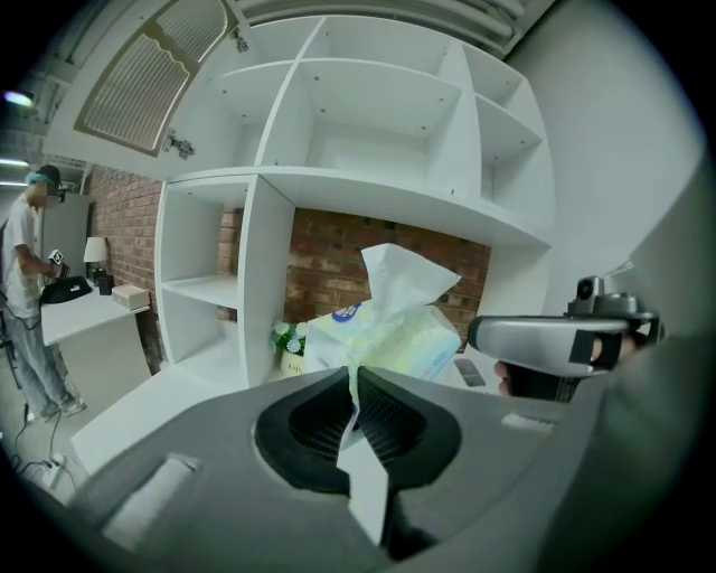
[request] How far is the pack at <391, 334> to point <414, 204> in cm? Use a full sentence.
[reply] Measured in 3D, the distance from the pack at <391, 334> to point <414, 204> is 29.9 cm.
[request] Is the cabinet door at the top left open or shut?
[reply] Open
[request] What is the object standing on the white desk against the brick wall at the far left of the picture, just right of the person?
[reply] A small table lamp
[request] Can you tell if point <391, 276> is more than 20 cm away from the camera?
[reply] nope
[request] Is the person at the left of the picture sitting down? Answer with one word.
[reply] No
